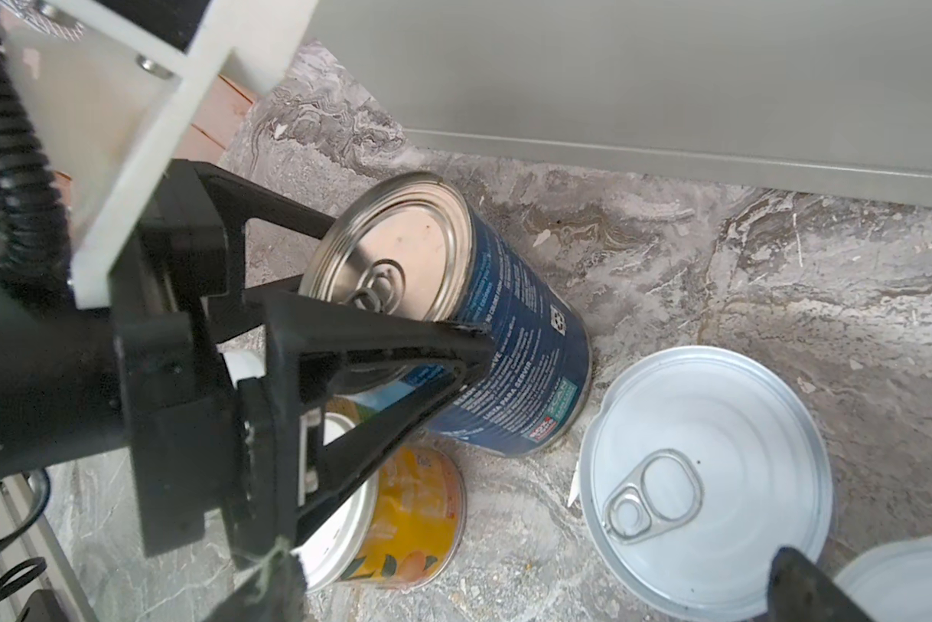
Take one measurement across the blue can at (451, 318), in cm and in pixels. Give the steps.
Real size ~ 12.9 cm
Edge pixels: (347, 211), (561, 431)
Size in the image = sqrt((561 - 347)**2 + (431 - 211)**2) = 307 px
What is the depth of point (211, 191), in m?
0.179
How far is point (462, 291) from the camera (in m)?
0.174
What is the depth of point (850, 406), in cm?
19.7
